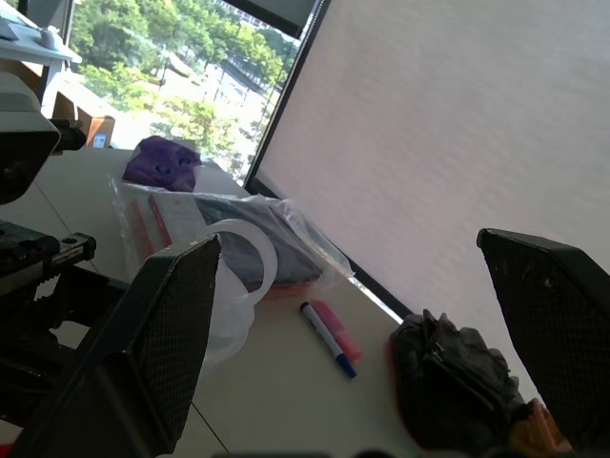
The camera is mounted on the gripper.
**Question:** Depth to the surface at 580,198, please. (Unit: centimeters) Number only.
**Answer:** 64.1

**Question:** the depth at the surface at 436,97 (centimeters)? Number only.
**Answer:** 77.8

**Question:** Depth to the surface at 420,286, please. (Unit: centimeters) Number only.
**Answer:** 83.3

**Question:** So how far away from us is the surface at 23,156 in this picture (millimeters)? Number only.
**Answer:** 144

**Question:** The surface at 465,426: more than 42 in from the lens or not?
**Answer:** No

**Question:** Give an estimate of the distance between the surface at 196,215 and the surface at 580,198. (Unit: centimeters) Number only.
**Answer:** 63.9

